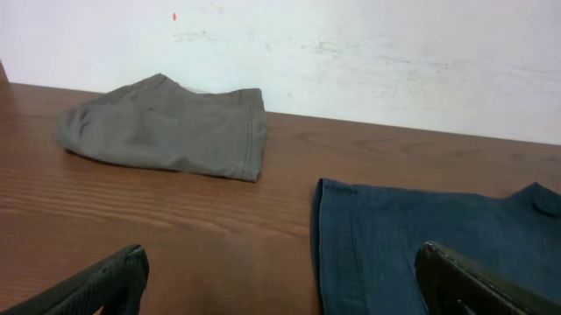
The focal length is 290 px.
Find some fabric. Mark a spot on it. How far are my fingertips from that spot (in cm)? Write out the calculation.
Where the fingertips would meet: at (279, 258), depth: about 9.5 cm
Fabric: at (152, 126), depth: about 42.8 cm
Ahead = object depth - fingertip depth = 42.8 - 9.5 = 33.3 cm
Right of the fingertips: about -19.5 cm
Down from the fingertips: about -8.2 cm
Straight-line distance = sqrt(ahead^2 + right^2 + down^2) = sqrt(33.3^2 + (-19.5)^2 + (-8.2)^2) = 39.5 cm
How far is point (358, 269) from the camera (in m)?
0.28
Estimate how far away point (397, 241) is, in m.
0.32
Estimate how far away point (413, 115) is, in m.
0.61
